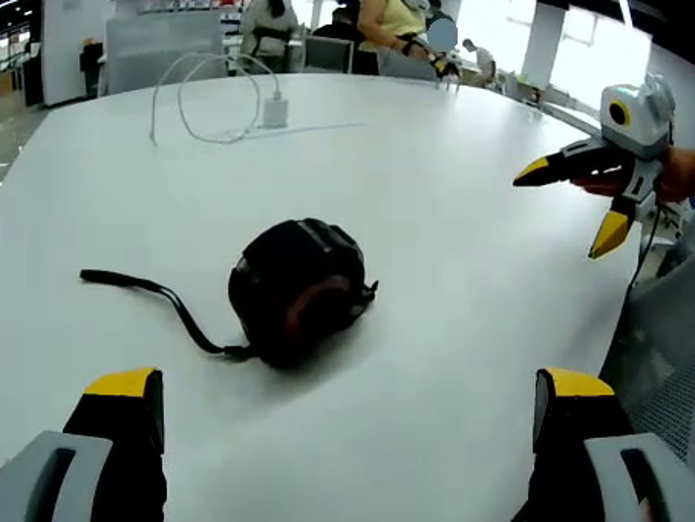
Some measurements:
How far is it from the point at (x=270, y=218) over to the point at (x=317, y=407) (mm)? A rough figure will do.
213mm
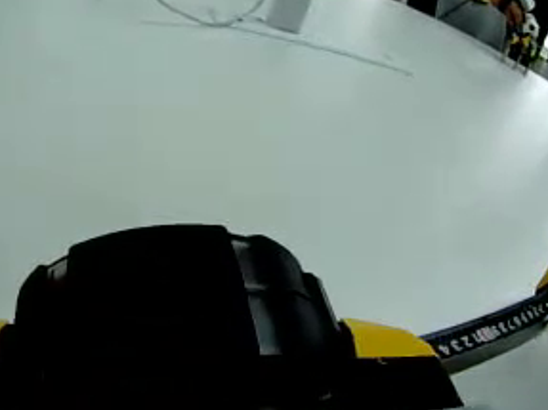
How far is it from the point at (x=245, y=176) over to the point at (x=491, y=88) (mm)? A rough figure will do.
711mm
